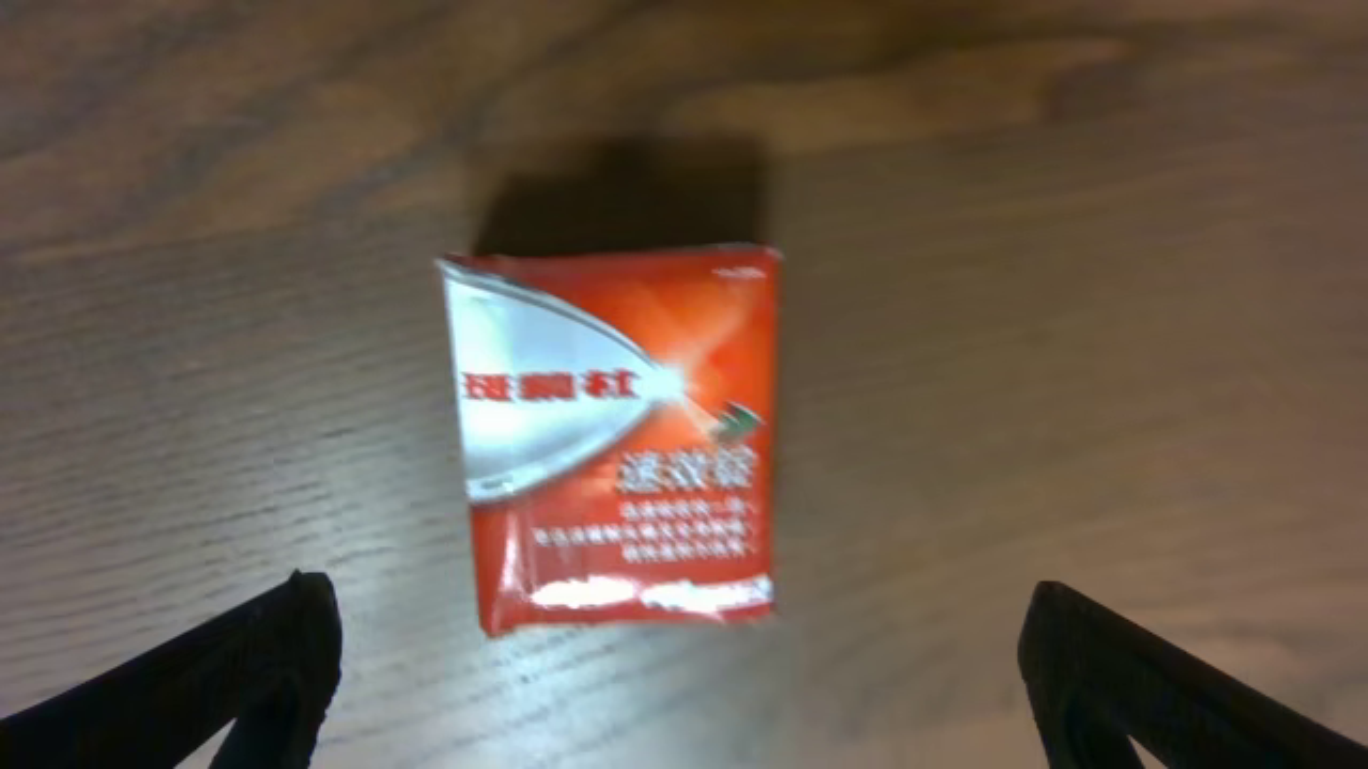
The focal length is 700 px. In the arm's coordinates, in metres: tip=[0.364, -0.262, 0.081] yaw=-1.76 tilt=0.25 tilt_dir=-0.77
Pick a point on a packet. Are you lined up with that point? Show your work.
Packet: at (614, 342)
Spot straight below the gripper: (641, 482)
Offset right in the picture ≈ -0.006 m
Offset up in the picture ≈ 0.031 m
Picture right, in the arm's axes = (cos(yaw), sin(yaw)) = (cos(-1.76), sin(-1.76)) = (-0.188, -0.982)
Picture up, in the arm's axes = (-sin(yaw), cos(yaw)) = (0.982, -0.188)
Move = offset right · picture right + offset up · picture up = -0.006 · (-0.188, -0.982) + 0.031 · (0.982, -0.188) = (0.032, 0.000) m
Target = tip + move = (0.364, -0.262) + (0.032, 0.000) = (0.396, -0.262) m
Length of the move = √(0.032² + 0.000²) = 0.032 m
Lined up (within 0.02 m)? 0.032 ≥ 0.02, so no
